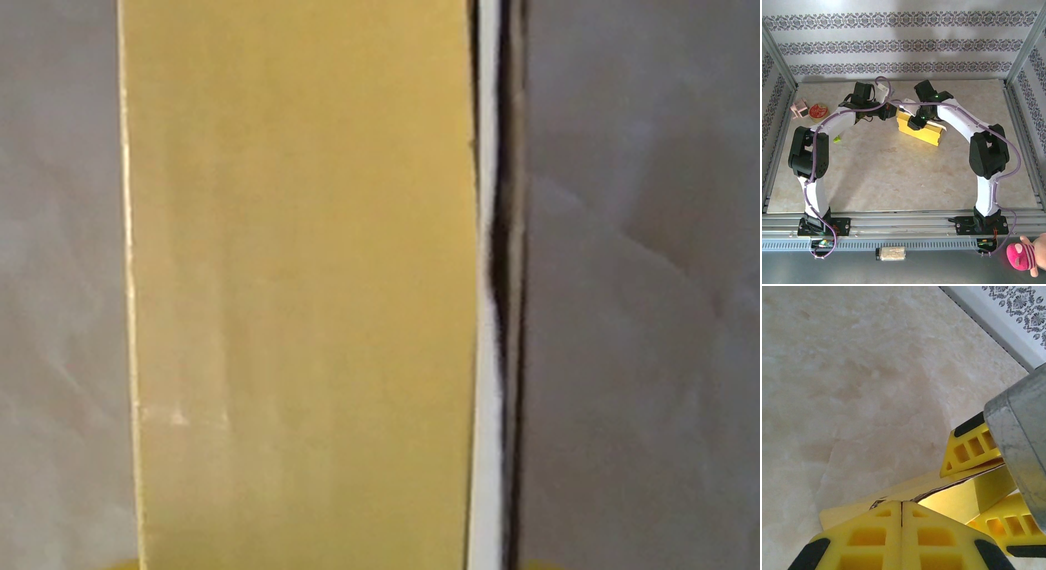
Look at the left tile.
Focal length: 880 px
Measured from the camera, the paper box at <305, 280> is 6.5 cm away.
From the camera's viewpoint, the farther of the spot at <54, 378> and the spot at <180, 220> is the spot at <54, 378>.
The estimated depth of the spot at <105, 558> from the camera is 19.5 cm.
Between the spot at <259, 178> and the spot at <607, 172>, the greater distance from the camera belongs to the spot at <607, 172>.
